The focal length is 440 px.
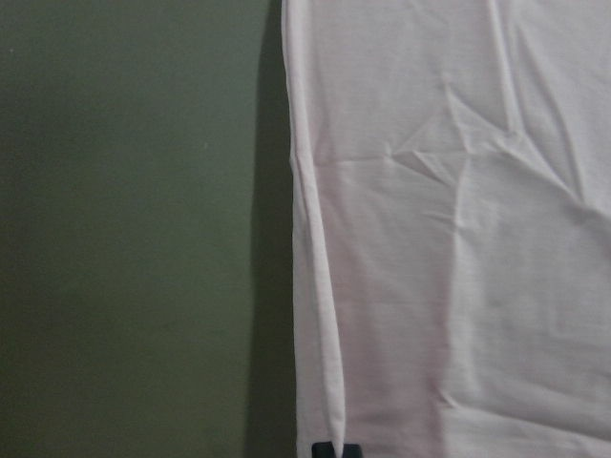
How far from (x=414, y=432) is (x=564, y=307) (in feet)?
0.307

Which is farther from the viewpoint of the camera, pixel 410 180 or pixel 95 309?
pixel 410 180

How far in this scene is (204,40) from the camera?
205mm

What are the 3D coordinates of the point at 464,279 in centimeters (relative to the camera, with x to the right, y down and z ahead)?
(7.4, 2.2, 20.7)

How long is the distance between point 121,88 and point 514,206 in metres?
0.191

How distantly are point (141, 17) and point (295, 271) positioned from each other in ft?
0.443

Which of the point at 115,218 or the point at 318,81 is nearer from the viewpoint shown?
the point at 115,218

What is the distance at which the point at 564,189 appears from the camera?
0.221 meters

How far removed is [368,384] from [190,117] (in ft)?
0.464

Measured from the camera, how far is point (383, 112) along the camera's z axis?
214 mm

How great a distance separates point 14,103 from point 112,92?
40 mm

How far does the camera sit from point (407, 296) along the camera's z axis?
0.202 metres

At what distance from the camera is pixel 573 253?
8.51 inches

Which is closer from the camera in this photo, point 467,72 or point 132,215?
point 132,215

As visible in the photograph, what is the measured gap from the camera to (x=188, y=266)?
189mm

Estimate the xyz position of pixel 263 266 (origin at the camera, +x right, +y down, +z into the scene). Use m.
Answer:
(-0.019, 0.015, 0.194)

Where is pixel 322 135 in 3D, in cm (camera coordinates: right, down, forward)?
(0.8, -4.5, 20.7)

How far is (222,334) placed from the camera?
0.613 ft

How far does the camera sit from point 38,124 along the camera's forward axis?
0.188 metres

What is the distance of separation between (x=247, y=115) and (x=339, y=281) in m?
0.086

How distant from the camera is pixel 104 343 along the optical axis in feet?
0.588
